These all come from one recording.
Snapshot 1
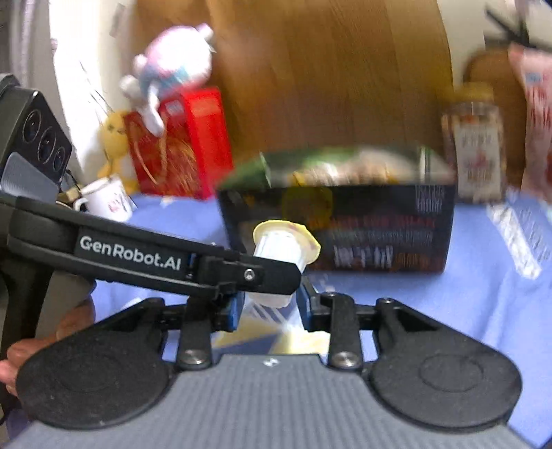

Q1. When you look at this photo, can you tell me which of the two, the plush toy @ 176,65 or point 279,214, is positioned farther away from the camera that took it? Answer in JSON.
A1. {"result": "plush toy @ 176,65"}

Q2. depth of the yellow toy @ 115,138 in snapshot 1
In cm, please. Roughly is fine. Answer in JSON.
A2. {"result_cm": 48}

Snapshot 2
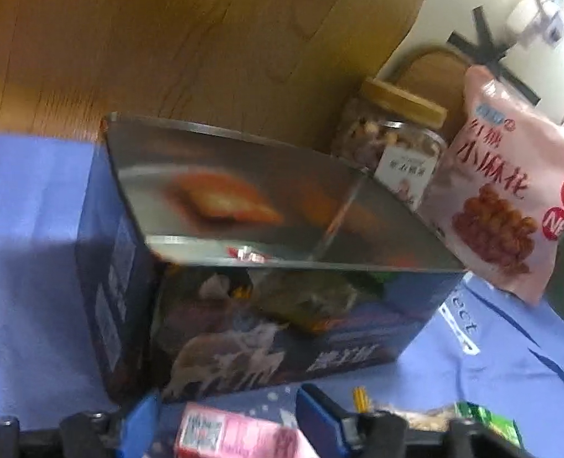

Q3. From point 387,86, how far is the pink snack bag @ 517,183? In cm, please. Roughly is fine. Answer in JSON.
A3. {"result_cm": 20}

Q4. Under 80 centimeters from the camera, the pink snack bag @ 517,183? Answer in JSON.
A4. {"result": true}

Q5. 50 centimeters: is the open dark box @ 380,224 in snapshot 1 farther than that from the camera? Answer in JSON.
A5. {"result": false}

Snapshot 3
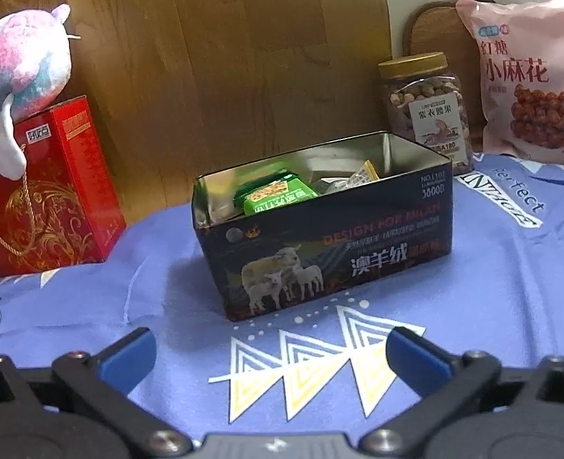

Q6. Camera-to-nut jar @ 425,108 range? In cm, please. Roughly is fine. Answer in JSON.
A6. {"result_cm": 39}

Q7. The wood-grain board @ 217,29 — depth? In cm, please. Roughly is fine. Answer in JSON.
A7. {"result_cm": 41}

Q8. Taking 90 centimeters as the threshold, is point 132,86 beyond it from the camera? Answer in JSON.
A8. {"result": false}

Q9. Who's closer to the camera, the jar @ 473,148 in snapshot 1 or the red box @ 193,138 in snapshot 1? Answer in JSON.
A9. {"result": "jar"}

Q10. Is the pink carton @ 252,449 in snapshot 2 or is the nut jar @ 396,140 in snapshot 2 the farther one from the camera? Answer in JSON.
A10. {"result": "nut jar"}

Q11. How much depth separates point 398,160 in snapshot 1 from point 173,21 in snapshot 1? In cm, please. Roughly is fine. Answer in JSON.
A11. {"result_cm": 14}

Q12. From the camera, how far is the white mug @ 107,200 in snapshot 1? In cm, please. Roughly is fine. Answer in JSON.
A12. {"result_cm": 39}

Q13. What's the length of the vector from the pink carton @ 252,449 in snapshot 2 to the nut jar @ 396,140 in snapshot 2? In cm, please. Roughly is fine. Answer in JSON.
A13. {"result_cm": 30}

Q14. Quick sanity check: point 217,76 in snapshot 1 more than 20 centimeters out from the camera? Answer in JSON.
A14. {"result": true}

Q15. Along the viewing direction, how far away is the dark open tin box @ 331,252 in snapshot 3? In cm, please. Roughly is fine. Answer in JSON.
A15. {"result_cm": 27}

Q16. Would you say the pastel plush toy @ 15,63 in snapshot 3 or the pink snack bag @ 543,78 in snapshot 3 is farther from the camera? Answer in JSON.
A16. {"result": "pink snack bag"}

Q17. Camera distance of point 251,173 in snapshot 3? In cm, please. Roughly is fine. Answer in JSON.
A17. {"result_cm": 36}

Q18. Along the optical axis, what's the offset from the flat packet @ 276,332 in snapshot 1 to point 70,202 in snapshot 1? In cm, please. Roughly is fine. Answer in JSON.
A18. {"result_cm": 40}

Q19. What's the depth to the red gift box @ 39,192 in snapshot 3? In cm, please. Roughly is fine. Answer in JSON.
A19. {"result_cm": 37}

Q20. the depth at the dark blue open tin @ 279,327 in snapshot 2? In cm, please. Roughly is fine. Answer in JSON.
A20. {"result_cm": 17}

